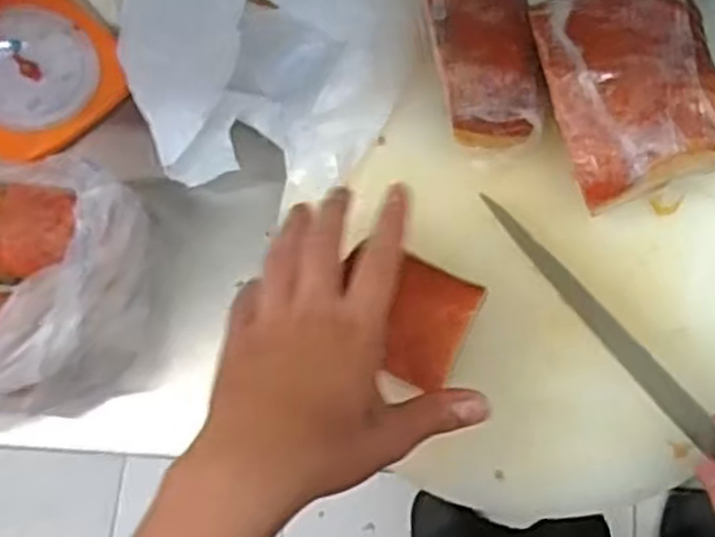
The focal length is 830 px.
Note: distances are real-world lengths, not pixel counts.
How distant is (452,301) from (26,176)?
38.0 cm

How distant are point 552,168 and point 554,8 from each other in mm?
111

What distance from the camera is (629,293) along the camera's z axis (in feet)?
1.783

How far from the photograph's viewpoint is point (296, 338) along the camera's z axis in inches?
17.65

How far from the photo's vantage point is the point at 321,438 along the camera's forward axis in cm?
42.0

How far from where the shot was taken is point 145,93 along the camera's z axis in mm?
677

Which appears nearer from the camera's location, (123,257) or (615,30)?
(615,30)

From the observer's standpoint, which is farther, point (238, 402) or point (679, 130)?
point (679, 130)

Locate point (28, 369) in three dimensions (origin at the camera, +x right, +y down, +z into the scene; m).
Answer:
(-0.222, 0.067, 0.628)

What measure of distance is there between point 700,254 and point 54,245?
477mm

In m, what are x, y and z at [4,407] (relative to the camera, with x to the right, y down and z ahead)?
(-0.260, 0.102, 0.693)

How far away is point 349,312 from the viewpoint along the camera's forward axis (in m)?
0.454

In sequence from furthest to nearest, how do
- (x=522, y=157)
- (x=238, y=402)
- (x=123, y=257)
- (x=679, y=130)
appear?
(x=123, y=257) > (x=522, y=157) > (x=679, y=130) > (x=238, y=402)

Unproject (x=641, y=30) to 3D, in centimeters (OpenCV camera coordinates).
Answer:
(17.8, -14.9, 48.8)

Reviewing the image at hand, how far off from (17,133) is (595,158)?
1.601 feet

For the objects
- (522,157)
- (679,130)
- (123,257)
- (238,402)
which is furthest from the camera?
(123,257)

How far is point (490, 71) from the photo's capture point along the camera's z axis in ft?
1.675

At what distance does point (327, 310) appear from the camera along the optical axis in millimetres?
456

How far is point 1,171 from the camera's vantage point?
2.298 ft

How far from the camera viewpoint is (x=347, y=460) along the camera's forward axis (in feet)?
1.394

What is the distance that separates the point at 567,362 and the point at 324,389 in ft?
0.606

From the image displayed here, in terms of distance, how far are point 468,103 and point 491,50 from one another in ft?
0.125

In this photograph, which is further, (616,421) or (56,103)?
(56,103)
